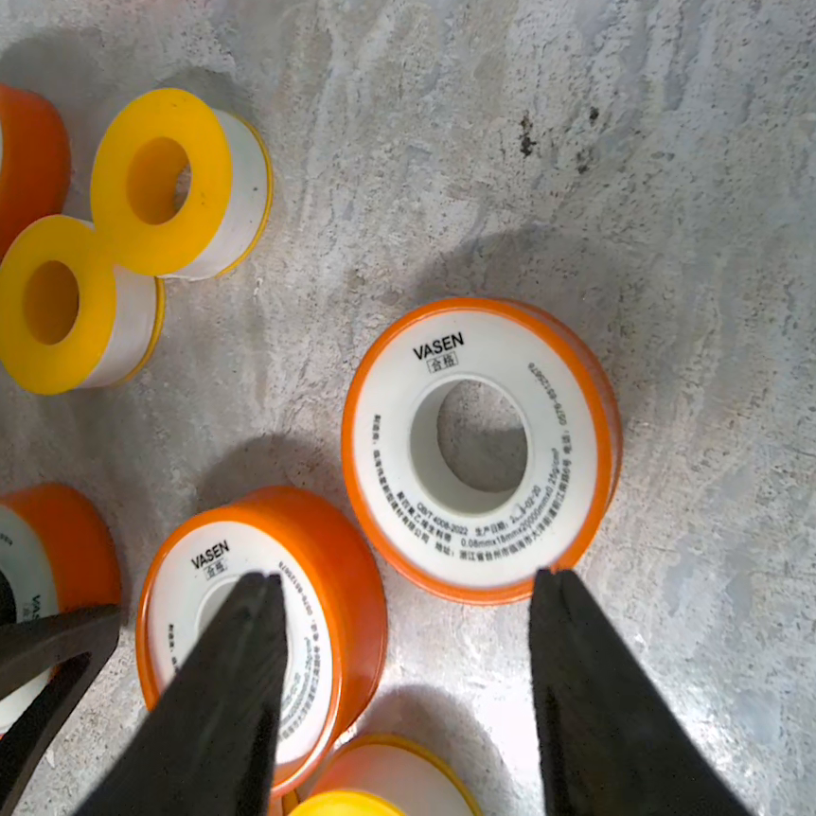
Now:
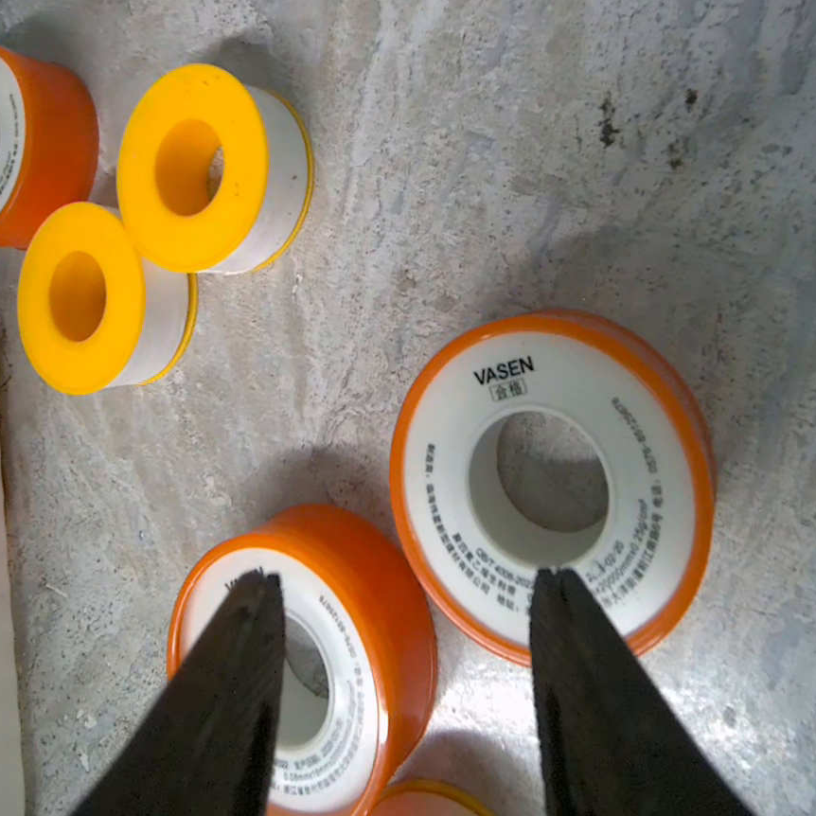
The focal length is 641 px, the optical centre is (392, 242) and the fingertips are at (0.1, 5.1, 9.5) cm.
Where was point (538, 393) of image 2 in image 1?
[467, 363]
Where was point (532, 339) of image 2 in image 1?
[462, 317]
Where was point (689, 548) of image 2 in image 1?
[593, 487]
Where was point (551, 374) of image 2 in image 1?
[478, 346]
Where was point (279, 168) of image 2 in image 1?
[241, 180]
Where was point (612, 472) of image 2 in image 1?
[530, 427]
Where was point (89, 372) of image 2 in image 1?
[61, 374]
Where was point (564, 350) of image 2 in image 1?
[489, 325]
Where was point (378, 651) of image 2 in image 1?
[334, 614]
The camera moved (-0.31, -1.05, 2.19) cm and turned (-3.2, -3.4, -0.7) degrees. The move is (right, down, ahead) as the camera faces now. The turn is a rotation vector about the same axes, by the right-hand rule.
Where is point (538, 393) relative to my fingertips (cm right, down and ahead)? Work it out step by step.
Match in image 1: (467, 363)
Lens distortion: small
With the camera's turn undone = (467, 363) rotated by (3.2, 3.4, 0.7) degrees = (504, 328)
Shift in y = 328 - 393 = -65 px
Pixels from centre = 328 - 242 = 86 px
Depth = (focal length * move down - pixels from centre * move ahead) / shift = (641 * (-1.05) - 86 * 2.19) / (-65) = (-673.05 - 188.34) / (-65) = -861.39 / (-65) = 13.3 cm
Right of the camera ≈ 3.0 cm
Down from the camera ≈ 2.9 cm
From the fingertips = (right, down, depth) - fingertips = (3.0, 2.9, 13.3) - (0.1, 5.1, 9.5) = (2.9, -2.2, 3.8) cm
Between the fingers? no
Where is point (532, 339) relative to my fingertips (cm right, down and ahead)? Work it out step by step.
Match in image 1: (462, 317)
Lens distortion: small
With the camera's turn undone = (462, 317) rotated by (3.2, 3.4, 0.7) degrees = (500, 282)
Shift in y = 282 - 339 = -57 px
Pixels from centre = 282 - 242 = 40 px
Depth = (focal length * move down - pixels from centre * move ahead) / shift = (641 * (-1.05) - 40 * 2.19) / (-57) = (-673.05 - 87.6) / (-57) = -760.65 / (-57) = 13.3 cm
Right of the camera = (x - centre x) * depth / focal length = (532 - 392) * 13.3 / 641 = 2.9 cm
Down from the camera = (y - centre y) * depth / focal length = (339 - 242) * 13.3 / 641 = 2.0 cm
From the fingertips = (right, down, depth) - fingertips = (2.9, 2.0, 13.3) - (0.1, 5.1, 9.5) = (2.8, -3.1, 3.8) cm
Between the fingers? no
